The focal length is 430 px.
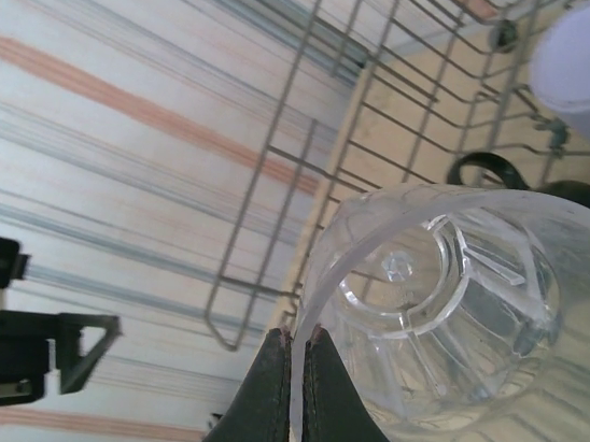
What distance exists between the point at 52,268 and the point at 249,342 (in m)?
0.373

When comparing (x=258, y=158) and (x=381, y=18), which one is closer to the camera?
(x=381, y=18)

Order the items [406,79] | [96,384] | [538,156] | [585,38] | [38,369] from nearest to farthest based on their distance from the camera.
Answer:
[585,38] → [38,369] → [538,156] → [406,79] → [96,384]

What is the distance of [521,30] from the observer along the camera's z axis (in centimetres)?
44.8

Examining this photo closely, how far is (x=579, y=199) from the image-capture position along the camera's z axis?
0.925ft

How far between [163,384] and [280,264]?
0.304 m

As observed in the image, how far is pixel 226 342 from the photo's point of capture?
2.651 ft

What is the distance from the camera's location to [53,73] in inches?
24.35

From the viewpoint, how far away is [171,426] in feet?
2.597

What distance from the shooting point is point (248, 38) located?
0.731 metres

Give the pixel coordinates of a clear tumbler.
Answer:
(435,307)

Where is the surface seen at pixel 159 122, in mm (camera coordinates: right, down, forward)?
(-224, -164, 694)

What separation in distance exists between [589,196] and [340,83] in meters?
0.601

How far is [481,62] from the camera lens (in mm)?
499

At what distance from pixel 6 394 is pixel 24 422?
488 millimetres

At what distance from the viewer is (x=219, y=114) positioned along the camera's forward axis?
734mm

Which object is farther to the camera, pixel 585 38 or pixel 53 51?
pixel 53 51

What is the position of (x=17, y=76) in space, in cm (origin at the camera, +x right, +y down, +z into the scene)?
(-40.3, -21.0, 60.1)
